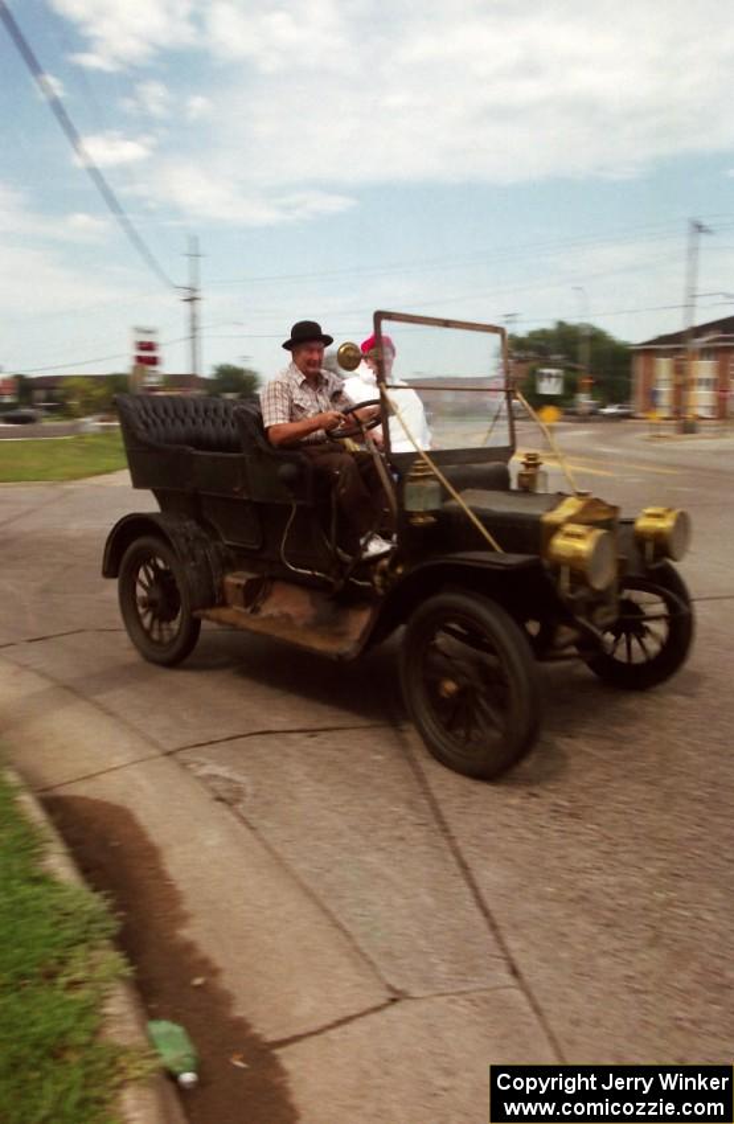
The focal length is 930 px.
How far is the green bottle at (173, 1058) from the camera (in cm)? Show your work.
Opposite edges: (160, 1019), (193, 1087)
Physical size ~ 17.0 cm
Apparent size = sqrt((193 - 160)**2 + (1087 - 1019)**2) = 76 px
Depth = focal length * physical size / apparent size = 930 * 17.0 / 76 = 208.0 cm
